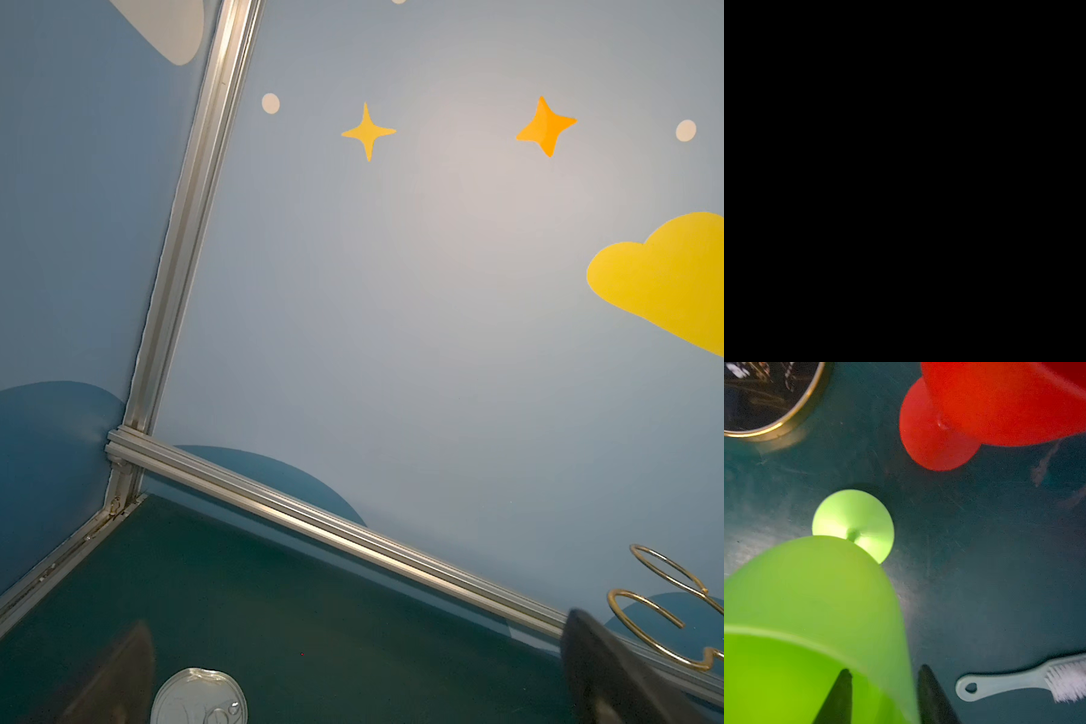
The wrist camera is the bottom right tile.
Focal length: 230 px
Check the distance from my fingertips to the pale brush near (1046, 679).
approximately 9.6 in
